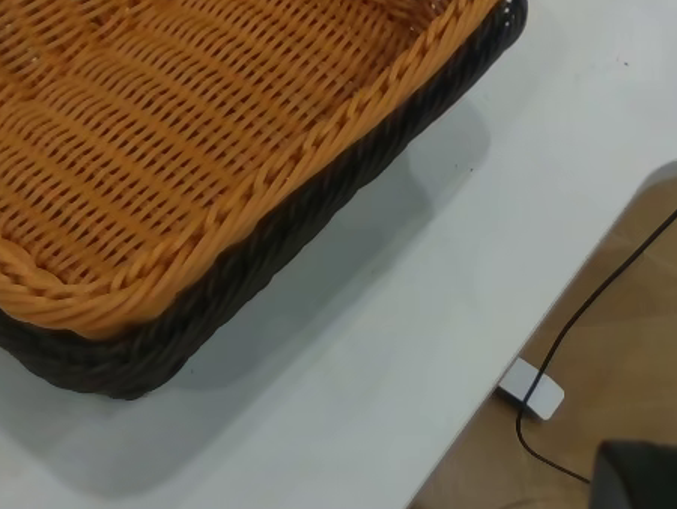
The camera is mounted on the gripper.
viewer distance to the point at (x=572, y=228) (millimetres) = 468
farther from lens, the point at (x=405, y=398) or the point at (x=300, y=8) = point at (x=300, y=8)
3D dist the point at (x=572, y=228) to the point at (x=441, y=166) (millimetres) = 72
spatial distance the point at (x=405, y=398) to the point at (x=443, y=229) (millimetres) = 93
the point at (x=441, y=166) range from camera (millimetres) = 478
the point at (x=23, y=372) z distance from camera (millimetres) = 398
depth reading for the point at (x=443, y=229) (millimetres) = 459
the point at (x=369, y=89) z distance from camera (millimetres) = 355
